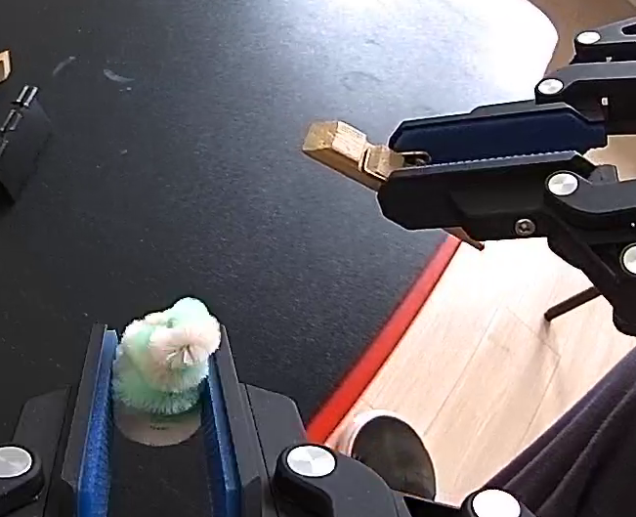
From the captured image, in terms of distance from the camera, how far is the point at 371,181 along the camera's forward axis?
0.508 ft

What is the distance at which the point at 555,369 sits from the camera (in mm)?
859

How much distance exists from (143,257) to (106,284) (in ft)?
0.058

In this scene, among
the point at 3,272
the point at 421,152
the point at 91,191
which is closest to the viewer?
the point at 421,152

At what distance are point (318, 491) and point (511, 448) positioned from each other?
77.9 centimetres

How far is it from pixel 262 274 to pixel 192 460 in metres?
0.074

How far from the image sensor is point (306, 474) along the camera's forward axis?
0.262 feet

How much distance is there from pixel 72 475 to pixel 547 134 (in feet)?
0.440

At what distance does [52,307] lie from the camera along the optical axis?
0.623 feet

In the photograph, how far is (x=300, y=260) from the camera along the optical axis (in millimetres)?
233

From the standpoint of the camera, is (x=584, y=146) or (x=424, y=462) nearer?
(x=584, y=146)

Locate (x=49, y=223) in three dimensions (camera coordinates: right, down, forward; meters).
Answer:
(-0.098, -0.012, 0.205)

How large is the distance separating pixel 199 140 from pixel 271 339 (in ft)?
0.300

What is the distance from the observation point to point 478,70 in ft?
1.109

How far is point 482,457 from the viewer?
29.52 inches

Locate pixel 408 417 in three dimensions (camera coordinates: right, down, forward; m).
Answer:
(0.121, 0.199, 0.742)

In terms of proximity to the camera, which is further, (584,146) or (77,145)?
(77,145)

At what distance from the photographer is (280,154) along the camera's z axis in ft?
0.841

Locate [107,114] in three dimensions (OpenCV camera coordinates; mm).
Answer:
(-87, -61, 237)

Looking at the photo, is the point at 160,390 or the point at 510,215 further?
the point at 510,215

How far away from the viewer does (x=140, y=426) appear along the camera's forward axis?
11.0 centimetres

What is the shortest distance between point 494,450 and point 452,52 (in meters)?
0.586

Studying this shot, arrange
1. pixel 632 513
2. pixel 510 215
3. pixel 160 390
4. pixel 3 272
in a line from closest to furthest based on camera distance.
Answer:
pixel 160 390
pixel 510 215
pixel 3 272
pixel 632 513
